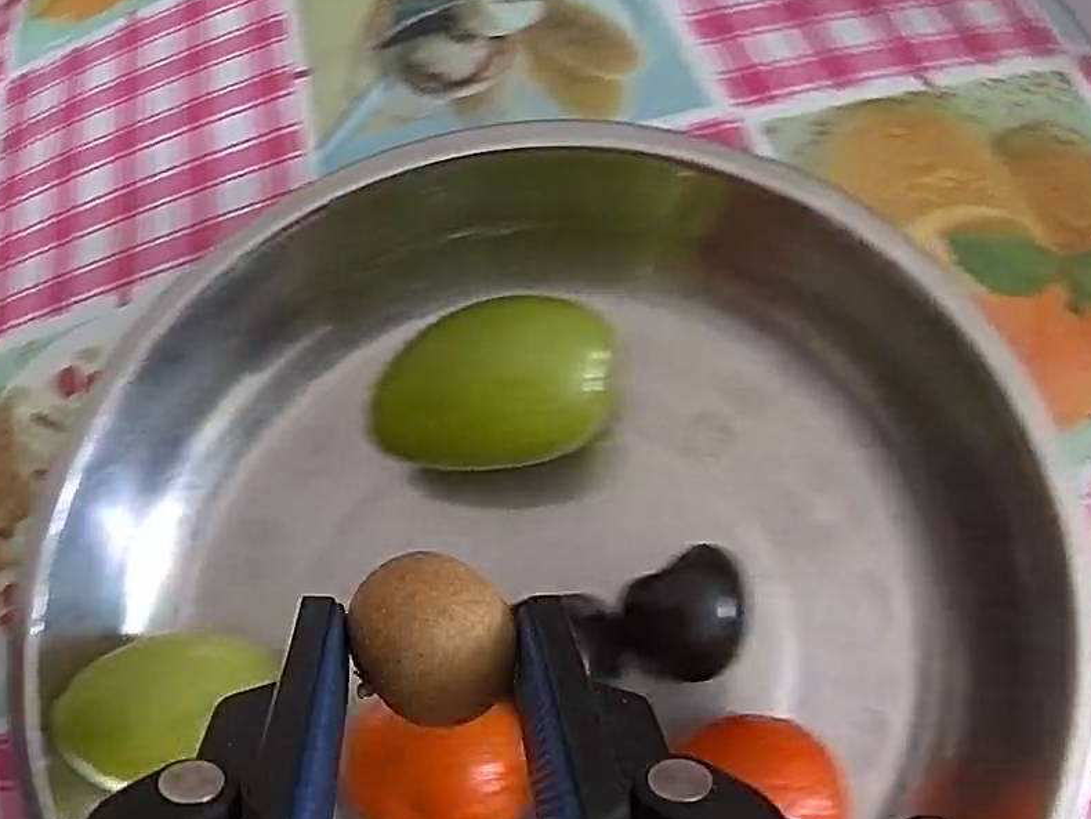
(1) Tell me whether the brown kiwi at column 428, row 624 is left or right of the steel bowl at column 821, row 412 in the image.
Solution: left
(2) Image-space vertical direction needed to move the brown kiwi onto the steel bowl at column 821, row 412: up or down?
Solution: up
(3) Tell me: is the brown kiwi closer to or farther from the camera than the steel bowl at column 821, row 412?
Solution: closer
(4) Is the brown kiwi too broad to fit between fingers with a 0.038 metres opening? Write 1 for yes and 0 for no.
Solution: 0
